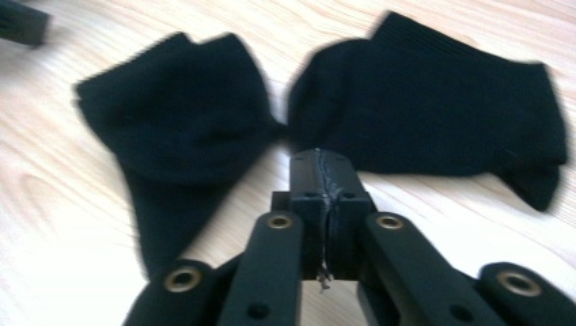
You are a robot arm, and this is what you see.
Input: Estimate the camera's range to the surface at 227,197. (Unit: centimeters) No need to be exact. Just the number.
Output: 14
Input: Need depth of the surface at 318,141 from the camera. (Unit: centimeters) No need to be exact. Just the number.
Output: 15
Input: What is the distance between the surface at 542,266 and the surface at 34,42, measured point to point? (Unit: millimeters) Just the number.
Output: 312
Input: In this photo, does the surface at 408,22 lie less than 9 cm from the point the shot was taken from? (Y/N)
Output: N
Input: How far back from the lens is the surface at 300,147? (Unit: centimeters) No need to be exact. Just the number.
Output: 15
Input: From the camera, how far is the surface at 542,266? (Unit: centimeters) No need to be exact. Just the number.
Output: 13
